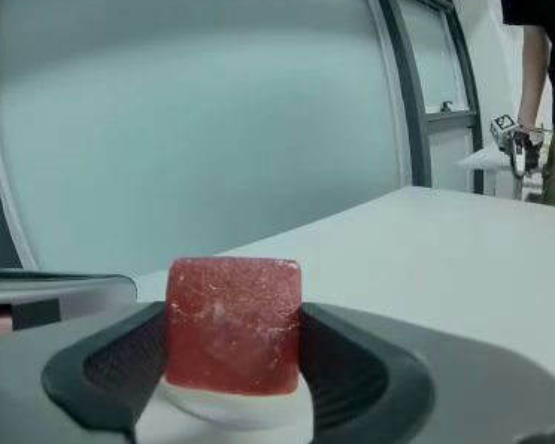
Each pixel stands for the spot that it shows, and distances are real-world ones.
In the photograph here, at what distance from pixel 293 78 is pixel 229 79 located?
243mm

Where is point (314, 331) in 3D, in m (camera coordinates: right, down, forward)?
(0.016, 0.044, 0.089)

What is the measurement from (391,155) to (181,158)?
952 millimetres

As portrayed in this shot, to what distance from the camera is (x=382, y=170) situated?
1.028 metres

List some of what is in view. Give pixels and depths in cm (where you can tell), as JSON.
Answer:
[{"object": "meat", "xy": [233, 324], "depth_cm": 9.0}, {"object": "plate", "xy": [233, 411]}]

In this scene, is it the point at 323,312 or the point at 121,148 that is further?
the point at 121,148

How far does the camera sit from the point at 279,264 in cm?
9.8

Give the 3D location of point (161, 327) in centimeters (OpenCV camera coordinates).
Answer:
(-4.7, 4.7, 8.5)

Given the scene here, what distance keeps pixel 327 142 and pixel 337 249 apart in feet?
1.994

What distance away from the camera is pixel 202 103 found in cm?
59.9

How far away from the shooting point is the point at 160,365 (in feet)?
0.271

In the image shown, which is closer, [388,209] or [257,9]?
[388,209]

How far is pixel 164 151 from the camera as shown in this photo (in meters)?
0.583

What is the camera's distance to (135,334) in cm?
6.6

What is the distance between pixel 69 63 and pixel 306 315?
823 mm

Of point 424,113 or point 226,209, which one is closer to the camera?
point 226,209

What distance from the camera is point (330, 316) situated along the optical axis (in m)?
0.089

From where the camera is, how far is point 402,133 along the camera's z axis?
1026 mm
